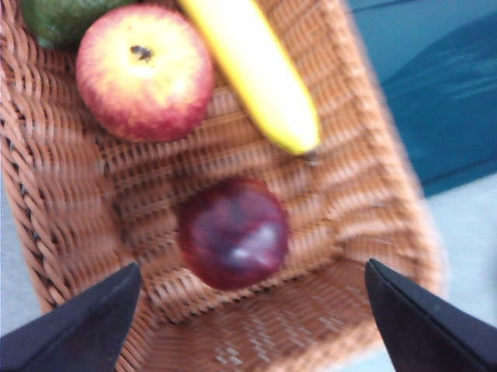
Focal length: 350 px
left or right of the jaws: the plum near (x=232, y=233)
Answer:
Left.
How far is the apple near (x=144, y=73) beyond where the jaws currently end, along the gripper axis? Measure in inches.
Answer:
Around 2.9 inches.
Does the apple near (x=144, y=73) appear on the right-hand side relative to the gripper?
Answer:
No.
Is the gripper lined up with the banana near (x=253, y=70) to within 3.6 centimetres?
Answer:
No.
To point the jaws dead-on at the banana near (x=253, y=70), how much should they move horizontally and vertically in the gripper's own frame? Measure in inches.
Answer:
Left: 0.1 inches, then up: 2.5 inches.
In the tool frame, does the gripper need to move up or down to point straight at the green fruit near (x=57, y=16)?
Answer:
Up.
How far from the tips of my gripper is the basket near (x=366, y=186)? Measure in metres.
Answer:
Around 0.115 metres.
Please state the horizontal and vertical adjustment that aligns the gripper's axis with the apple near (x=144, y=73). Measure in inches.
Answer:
Left: 2.1 inches, then up: 2.5 inches.
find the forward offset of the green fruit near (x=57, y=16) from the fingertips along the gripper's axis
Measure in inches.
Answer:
Around 4.1 inches.
